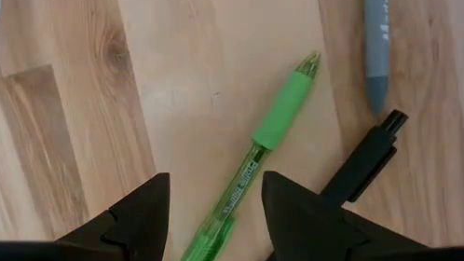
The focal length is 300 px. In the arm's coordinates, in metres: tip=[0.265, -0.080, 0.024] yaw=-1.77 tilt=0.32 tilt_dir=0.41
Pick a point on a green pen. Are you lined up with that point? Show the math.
Green pen: pixel (248, 173)
Spot straight below the gripper: (226, 167)
Offset right in the picture ~ 0.011 m
Offset up in the picture ~ -0.002 m
Picture right, in the arm's axes = (cos(yaw), sin(yaw)) = (cos(-1.77), sin(-1.77)) = (-0.198, -0.980)
Picture up, in the arm's axes = (-sin(yaw), cos(yaw)) = (0.980, -0.198)
Move = offset right * picture right + offset up * picture up = 0.011 * (-0.198, -0.980) + (-0.002) * (0.980, -0.198) = (-0.004, -0.010) m
New position = tip + move = (0.265, -0.080) + (-0.004, -0.010) = (0.261, -0.090) m
Length of the move = sqrt((-0.004)**2 + (-0.010)**2) = 0.011 m
Lined up (within 0.02 m)? 0.011 < 0.02, so yes
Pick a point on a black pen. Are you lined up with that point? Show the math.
Black pen: pixel (358, 166)
Spot straight below the gripper: (226, 167)
Offset right in the picture ~ 0.056 m
Offset up in the picture ~ 0.003 m
Picture right, in the arm's axes = (cos(yaw), sin(yaw)) = (cos(-1.77), sin(-1.77)) = (-0.198, -0.980)
Picture up, in the arm's axes = (-sin(yaw), cos(yaw)) = (0.980, -0.198)
Move = offset right * picture right + offset up * picture up = 0.056 * (-0.198, -0.980) + 0.003 * (0.980, -0.198) = (-0.008, -0.055) m
New position = tip + move = (0.265, -0.080) + (-0.008, -0.055) = (0.257, -0.135) m
Length of the move = sqrt((-0.008)**2 + (-0.055)**2) = 0.056 m
Lined up (within 0.02 m)? 0.056 >= 0.02, so no
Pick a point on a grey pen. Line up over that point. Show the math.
Grey pen: pixel (378, 39)
Spot straight below the gripper: (226, 167)
Offset right in the picture ~ 0.062 m
Offset up in the picture ~ 0.055 m
Picture right, in the arm's axes = (cos(yaw), sin(yaw)) = (cos(-1.77), sin(-1.77)) = (-0.198, -0.980)
Picture up, in the arm's axes = (-sin(yaw), cos(yaw)) = (0.980, -0.198)
Move = offset right * picture right + offset up * picture up = 0.062 * (-0.198, -0.980) + 0.055 * (0.980, -0.198) = (0.042, -0.072) m
New position = tip + move = (0.265, -0.080) + (0.042, -0.072) = (0.307, -0.152) m
Length of the move = sqrt(0.042**2 + (-0.072)**2) = 0.083 m
Lined up before moving (within 0.02 m)? 0.083 >= 0.02, so no
